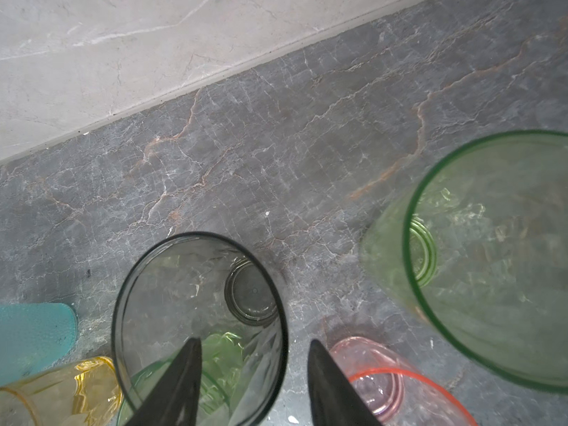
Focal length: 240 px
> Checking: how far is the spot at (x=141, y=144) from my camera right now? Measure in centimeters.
27.3 centimetres.
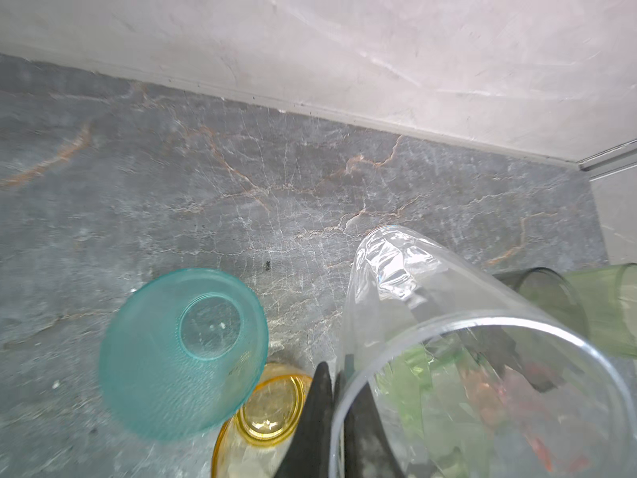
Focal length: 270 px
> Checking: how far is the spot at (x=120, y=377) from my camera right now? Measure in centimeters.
14.3 centimetres.
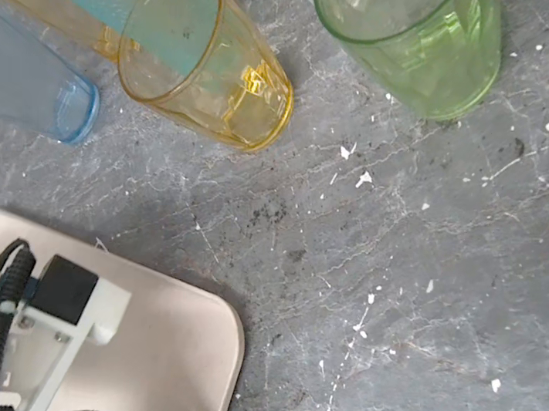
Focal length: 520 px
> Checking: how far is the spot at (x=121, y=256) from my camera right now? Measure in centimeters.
44.4 centimetres.
